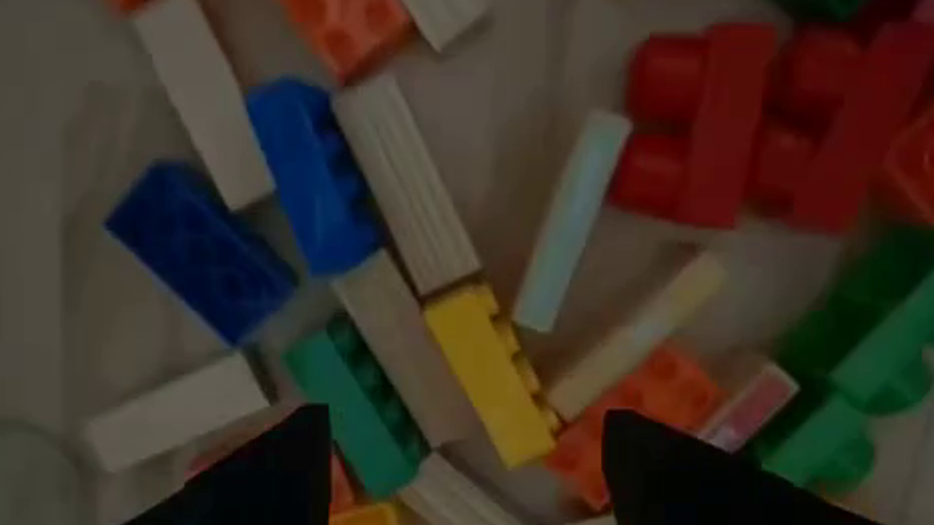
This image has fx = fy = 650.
Give me a length estimate for the yellow brick at (478, 341). I need it in cm. Number only. 6.2
Length of the blue brick at (219, 267) in cm? Number only. 6.7
how wide the blue brick at (219, 267) is in cm? Number only. 3.4
For my lab report, what is the width of the yellow brick at (478, 341) in cm? Number only. 1.9
Depth of the yellow brick at (478, 341) from the viewer in cm? Number only. 21.2
